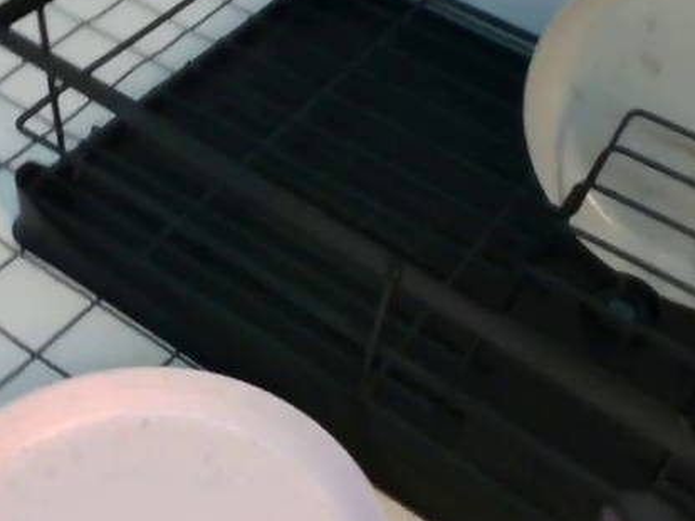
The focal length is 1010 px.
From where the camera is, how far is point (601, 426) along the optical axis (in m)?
0.49

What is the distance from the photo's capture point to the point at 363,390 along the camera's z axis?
454 mm

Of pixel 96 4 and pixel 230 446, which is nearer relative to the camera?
pixel 230 446

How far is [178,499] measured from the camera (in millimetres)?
422

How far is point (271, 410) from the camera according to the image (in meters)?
0.44

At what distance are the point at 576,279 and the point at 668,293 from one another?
0.05 meters

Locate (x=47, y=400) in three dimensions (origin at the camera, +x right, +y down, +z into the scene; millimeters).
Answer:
(-128, 60, 429)

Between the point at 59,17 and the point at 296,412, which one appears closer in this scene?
the point at 296,412

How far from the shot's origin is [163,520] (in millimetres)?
416

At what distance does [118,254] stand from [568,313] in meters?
0.24

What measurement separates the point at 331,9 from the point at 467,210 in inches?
7.46

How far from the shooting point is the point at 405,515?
1.516ft

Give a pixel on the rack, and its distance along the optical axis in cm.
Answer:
(289, 170), 57.9 cm

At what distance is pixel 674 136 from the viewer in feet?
1.70

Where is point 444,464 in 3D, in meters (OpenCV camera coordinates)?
(0.043, 0.091, 0.450)

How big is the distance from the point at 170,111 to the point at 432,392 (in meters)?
0.24

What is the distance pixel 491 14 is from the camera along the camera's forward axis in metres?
0.69
